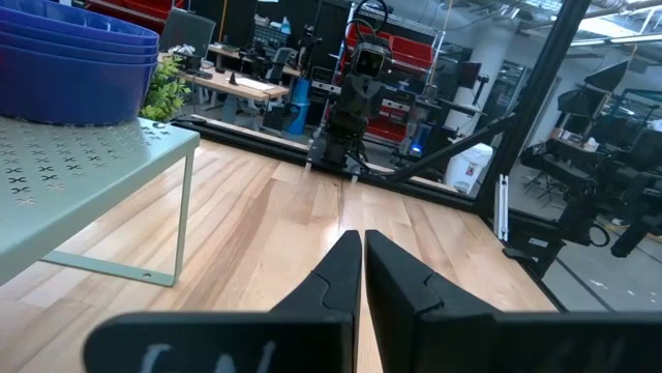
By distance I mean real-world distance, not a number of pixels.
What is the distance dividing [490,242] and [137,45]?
0.65 m

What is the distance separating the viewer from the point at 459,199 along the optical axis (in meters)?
0.82

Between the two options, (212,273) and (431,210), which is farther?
(431,210)

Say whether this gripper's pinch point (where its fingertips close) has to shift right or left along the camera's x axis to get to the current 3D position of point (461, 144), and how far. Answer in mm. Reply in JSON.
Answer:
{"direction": "right", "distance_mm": 276}

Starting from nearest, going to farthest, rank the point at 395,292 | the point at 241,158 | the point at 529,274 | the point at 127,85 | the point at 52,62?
the point at 395,292, the point at 52,62, the point at 127,85, the point at 529,274, the point at 241,158

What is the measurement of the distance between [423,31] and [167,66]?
4312 mm

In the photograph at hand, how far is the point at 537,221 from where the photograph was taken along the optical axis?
0.80 meters

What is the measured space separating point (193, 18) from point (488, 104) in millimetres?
3433

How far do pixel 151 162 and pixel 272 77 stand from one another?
349.4cm

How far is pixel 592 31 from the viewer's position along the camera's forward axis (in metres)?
3.75

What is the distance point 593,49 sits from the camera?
365.7cm

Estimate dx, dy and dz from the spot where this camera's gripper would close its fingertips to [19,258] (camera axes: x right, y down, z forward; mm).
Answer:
(-120, 5, 6)

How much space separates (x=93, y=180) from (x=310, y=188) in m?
0.50

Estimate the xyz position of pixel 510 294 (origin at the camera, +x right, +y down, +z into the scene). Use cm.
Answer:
(26.0, 15.4, 48.9)

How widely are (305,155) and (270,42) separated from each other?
4082 millimetres

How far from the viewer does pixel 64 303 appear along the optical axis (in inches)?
10.72

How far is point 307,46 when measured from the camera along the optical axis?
4.31 meters

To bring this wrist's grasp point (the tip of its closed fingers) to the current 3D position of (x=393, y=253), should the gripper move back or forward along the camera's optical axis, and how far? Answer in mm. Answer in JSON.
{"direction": "back", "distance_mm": 24}

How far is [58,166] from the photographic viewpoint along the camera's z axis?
16.9 centimetres

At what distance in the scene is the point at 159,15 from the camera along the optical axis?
4.80 m

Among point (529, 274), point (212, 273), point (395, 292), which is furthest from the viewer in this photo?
point (529, 274)

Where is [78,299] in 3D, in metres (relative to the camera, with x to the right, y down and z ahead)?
(-0.216, 0.093, 0.279)

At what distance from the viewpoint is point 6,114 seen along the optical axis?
0.21m

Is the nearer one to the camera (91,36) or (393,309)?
(393,309)

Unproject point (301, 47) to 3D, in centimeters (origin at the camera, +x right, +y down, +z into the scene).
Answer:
(-42.2, -185.2, 434.3)

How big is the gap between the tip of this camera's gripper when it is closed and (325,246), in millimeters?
368
